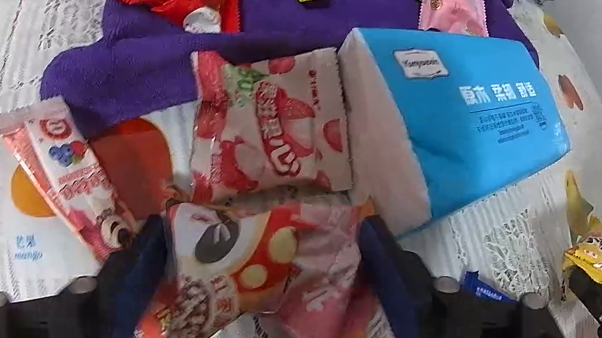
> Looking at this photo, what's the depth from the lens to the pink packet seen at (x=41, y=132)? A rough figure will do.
That's 11 cm.
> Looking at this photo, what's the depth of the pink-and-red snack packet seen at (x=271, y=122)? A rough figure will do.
That's 14 cm.
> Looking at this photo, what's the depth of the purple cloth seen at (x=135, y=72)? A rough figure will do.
That's 13 cm.
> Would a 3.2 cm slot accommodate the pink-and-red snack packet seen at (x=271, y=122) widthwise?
no
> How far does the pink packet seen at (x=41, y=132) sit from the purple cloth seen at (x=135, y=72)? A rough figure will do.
About 5 cm, straight-line.
